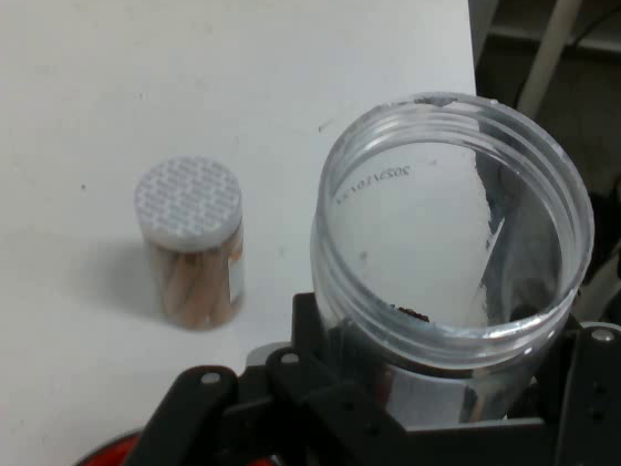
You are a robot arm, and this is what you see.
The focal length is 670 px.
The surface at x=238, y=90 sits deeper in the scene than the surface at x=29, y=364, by 177mm.
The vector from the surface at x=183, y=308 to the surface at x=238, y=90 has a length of 258mm.
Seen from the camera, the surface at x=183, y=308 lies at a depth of 458mm.
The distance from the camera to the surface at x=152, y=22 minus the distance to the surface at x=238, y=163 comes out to 103mm.
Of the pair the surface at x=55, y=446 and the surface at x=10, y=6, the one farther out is the surface at x=10, y=6.
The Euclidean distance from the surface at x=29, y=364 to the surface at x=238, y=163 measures 233mm.
